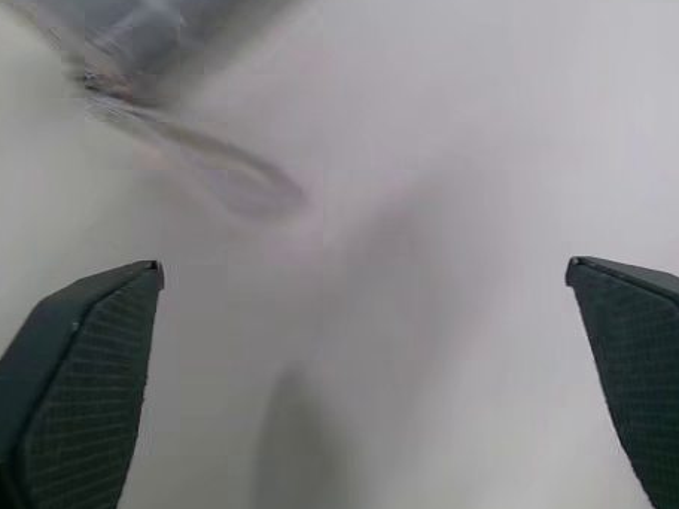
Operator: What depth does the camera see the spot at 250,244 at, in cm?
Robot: 15 centimeters
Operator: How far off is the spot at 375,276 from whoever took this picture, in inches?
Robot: 6 inches
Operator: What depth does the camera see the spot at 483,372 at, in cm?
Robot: 14 centimeters
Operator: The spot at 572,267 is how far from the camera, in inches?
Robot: 4 inches
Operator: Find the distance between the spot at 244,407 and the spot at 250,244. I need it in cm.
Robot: 4 centimeters
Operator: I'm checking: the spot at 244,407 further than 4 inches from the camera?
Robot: Yes
